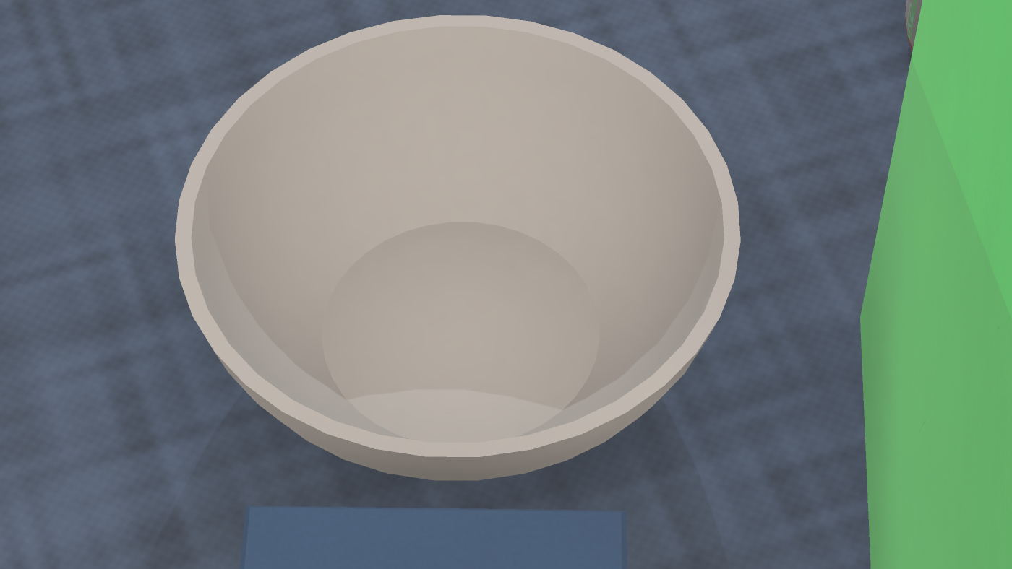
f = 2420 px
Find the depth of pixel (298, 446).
About 46.2 cm from the camera.
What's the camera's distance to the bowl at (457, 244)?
It's 48.7 cm away.
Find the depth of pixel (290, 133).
Depth: 47.4 cm.
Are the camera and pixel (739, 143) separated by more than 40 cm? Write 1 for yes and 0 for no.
1
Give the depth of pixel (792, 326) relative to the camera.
Somewhere near 47.9 cm.
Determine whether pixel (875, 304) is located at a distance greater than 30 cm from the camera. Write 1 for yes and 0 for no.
1
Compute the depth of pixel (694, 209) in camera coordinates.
46.1 cm from the camera.
